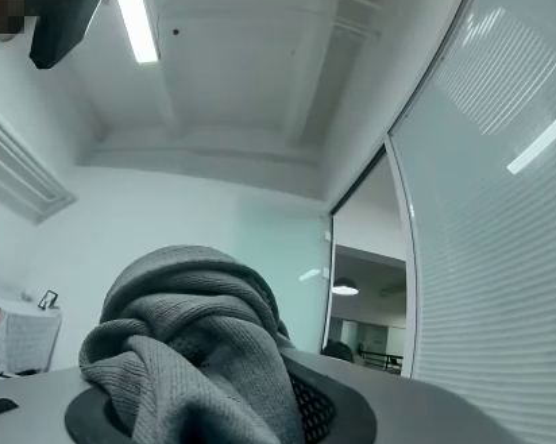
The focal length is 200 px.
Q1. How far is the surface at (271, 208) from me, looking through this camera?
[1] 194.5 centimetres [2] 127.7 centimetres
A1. 1

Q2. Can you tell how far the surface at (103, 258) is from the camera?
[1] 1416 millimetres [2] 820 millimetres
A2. 1

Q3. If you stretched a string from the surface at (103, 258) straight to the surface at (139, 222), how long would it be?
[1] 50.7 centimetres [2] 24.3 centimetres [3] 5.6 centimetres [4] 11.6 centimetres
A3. 1

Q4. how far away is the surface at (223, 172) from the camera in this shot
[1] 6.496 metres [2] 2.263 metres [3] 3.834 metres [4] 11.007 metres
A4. 2

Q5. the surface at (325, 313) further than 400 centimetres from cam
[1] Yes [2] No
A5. 2

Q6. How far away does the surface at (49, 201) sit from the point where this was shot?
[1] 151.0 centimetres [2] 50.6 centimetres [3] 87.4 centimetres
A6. 1

